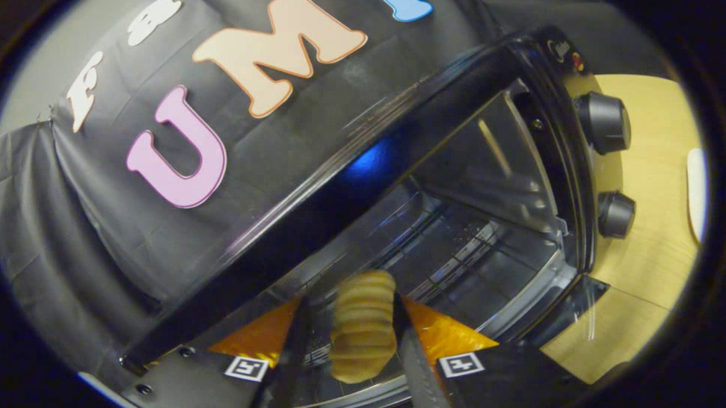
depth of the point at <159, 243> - 52 cm
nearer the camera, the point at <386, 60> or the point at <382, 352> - the point at <382, 352>
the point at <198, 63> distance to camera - 39 cm
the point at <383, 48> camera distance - 48 cm
